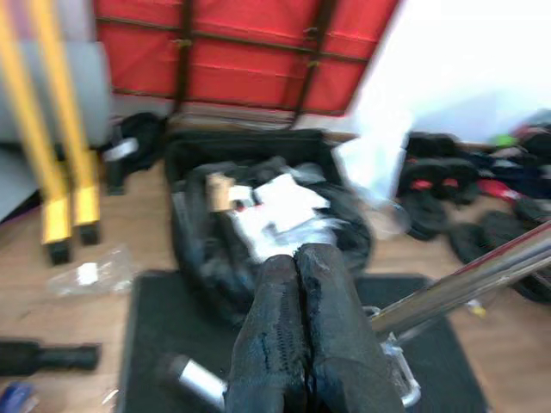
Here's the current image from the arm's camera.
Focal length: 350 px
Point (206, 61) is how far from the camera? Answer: ~0.992 m.
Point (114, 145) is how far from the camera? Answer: ~1.041 m.
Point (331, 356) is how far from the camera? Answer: ~0.068 m.
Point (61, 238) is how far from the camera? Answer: ~0.835 m.
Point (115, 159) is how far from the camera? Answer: ~1.017 m.
